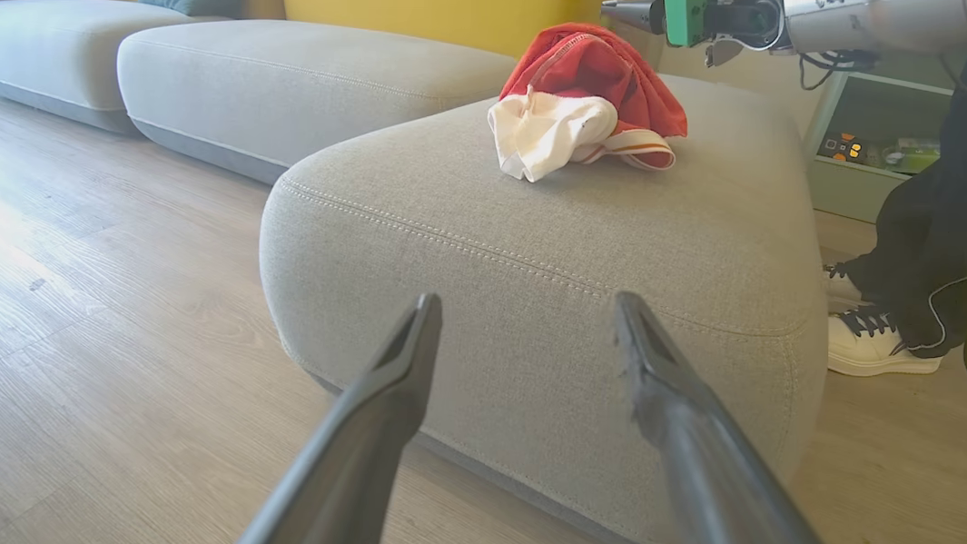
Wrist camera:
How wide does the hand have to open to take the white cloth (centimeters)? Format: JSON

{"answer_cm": 11.3}

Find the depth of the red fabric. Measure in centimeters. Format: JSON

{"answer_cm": 44.2}

